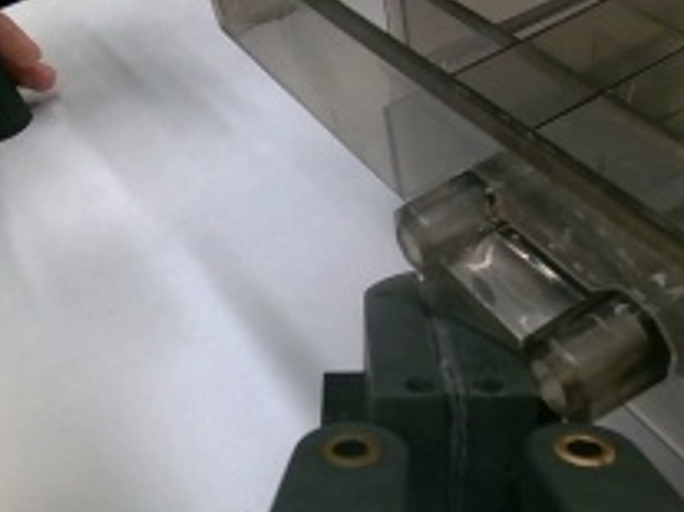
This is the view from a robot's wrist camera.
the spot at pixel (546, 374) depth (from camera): 77 mm
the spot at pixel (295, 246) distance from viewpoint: 224 mm
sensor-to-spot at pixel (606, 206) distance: 72 mm
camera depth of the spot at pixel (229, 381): 192 mm
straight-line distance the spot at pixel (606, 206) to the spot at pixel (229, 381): 138 mm
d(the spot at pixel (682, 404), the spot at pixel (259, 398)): 127 mm
